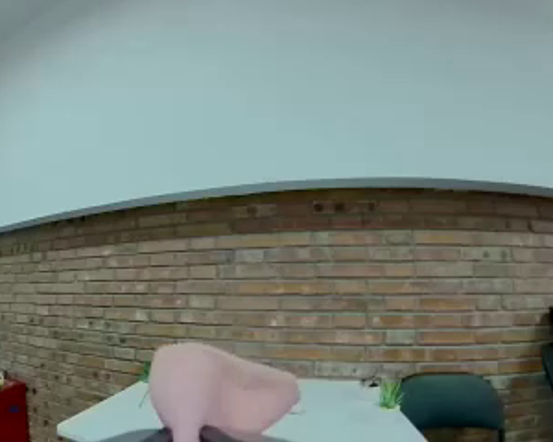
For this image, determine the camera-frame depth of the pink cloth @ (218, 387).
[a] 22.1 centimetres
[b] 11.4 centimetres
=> b
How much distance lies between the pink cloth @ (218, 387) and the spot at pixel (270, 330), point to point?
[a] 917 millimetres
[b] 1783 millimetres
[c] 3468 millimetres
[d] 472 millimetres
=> a
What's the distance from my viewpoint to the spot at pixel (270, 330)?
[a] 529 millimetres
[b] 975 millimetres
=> b
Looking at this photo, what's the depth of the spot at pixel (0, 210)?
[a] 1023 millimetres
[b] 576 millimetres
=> a
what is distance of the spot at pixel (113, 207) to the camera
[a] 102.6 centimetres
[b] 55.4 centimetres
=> a
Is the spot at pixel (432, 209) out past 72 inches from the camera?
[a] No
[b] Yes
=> a
